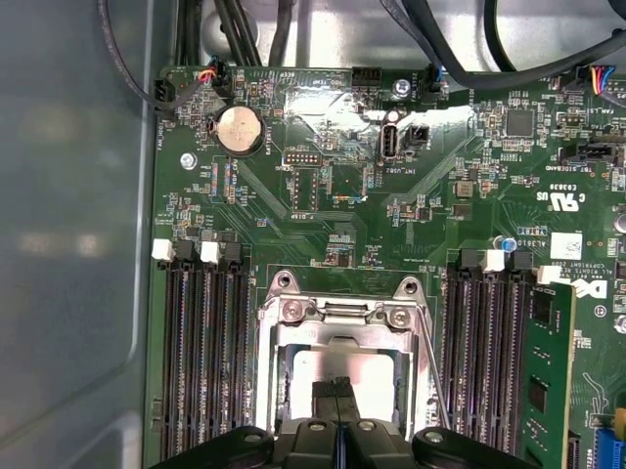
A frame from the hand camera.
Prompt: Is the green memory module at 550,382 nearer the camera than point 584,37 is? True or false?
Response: True.

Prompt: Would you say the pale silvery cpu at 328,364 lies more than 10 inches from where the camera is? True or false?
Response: False.

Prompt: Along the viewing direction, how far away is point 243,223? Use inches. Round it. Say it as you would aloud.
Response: Seven inches.

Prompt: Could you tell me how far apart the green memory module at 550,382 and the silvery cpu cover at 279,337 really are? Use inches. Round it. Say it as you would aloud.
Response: Four inches.

